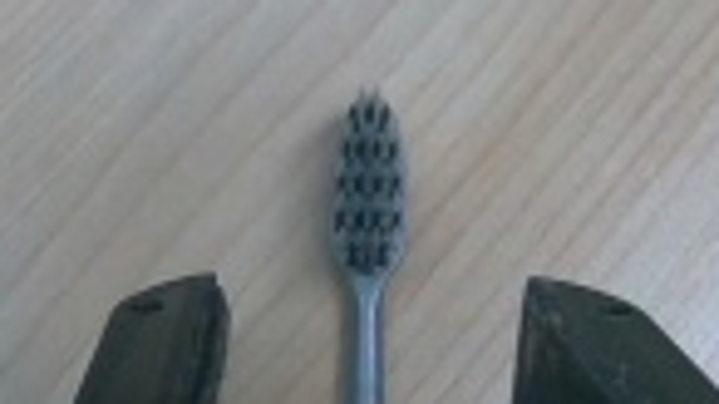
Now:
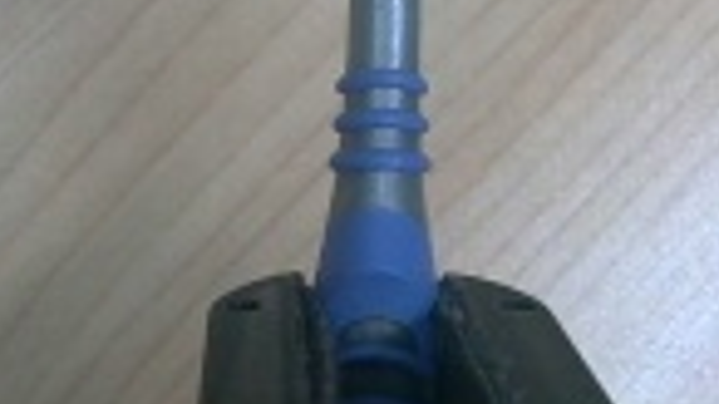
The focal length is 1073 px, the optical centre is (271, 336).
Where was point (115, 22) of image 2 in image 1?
[20, 259]
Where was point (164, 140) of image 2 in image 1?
[68, 358]
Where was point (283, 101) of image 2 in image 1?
hidden
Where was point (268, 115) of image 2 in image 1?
hidden
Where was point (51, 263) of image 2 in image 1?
out of view
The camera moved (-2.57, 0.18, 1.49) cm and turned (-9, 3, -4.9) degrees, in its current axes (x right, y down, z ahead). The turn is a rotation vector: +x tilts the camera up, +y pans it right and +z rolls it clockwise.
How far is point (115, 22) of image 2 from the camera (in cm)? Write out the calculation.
Match in image 1: (20, 259)
Lens distortion: small
With the camera's turn undone = (20, 259) rotated by (9, -3, 4.9) degrees = (-32, 59)
Disparity in x = -32 - 115 = -147 px
Pixels from centre = -32 - 271 = -303 px
Depth = (focal length * move right - pixels from centre * move ahead) / disparity = (1073 * (-2.57) - (-303) * 1.49) / (-147) = (-2757.61 - (-451.47)) / (-147) = -2306.14 / (-147) = 15.7 cm
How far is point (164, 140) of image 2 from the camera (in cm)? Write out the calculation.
Match in image 1: (68, 358)
Lens distortion: small
With the camera's turn undone = (68, 358) rotated by (9, -3, 4.9) degrees = (13, 168)
Disparity in x = 13 - 164 = -151 px
Pixels from centre = 13 - 271 = -258 px
Depth = (focal length * move right - pixels from centre * move ahead) / disparity = (1073 * (-2.57) - (-258) * 1.49) / (-151) = (-2757.61 - (-384.42)) / (-151) = -2373.19 / (-151) = 15.7 cm
